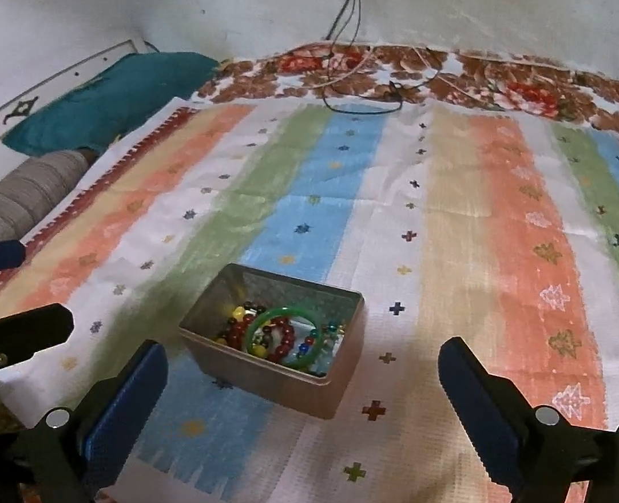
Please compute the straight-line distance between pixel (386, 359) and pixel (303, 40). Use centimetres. 105.8 cm
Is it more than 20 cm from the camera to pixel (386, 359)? yes
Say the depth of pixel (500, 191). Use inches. 18.7 in
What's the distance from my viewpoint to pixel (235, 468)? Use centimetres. 23.7 cm
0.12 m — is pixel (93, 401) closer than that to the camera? yes
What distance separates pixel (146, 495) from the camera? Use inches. 8.4 in
